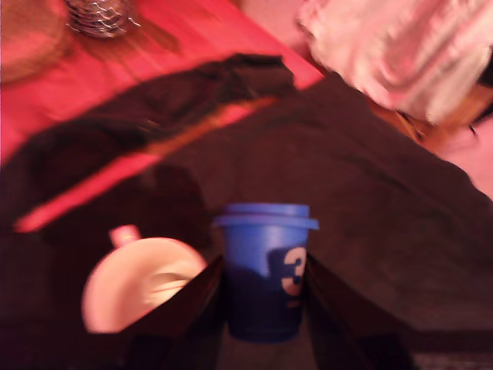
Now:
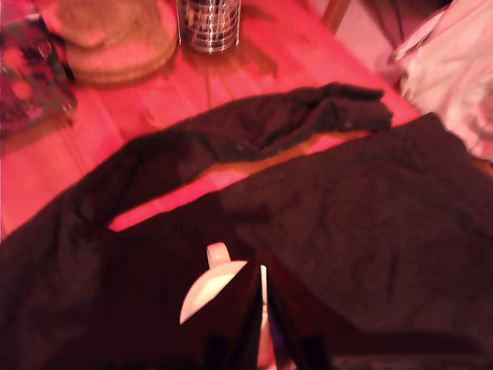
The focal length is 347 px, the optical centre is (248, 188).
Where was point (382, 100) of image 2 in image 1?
[284, 65]
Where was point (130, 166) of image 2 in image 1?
[30, 165]
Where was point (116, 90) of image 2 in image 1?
[10, 89]
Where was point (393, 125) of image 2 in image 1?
[298, 88]
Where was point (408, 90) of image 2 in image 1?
[317, 51]
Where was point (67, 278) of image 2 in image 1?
out of view
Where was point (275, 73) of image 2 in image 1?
[178, 50]
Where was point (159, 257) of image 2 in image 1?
[73, 252]
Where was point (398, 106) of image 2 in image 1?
[303, 69]
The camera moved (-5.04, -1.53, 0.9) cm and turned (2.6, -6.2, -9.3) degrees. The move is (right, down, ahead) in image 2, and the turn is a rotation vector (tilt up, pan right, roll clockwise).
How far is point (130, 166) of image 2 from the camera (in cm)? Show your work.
Same point in image 1: (30, 165)
Lens distortion: small
Without the rotation = (30, 165) rotated by (-2.6, 6.2, 9.3) degrees = (85, 152)
Shift in x = 85 - 130 = -45 px
Pixels from centre = 85 - 248 = -163 px
Depth = (focal length × move right - pixels from centre × move ahead) / shift = (347 × (-5.04) - (-163) × 0.9) / (-45) = (-1748.88 - (-146.7)) / (-45) = -1602.18 / (-45) = 35.6 cm
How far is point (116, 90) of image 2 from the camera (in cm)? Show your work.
Same point in image 1: (10, 89)
Lens distortion: small
Without the rotation = (10, 89) rotated by (-2.6, 6.2, 9.3) degrees = (80, 80)
Shift in x = 80 - 116 = -36 px
Pixels from centre = 80 - 248 = -168 px
Depth = (focal length × move right - pixels from centre × move ahead) / shift = (347 × (-5.04) - (-168) × 0.9) / (-36) = (-1748.88 - (-151.2)) / (-36) = -1597.68 / (-36) = 44.4 cm
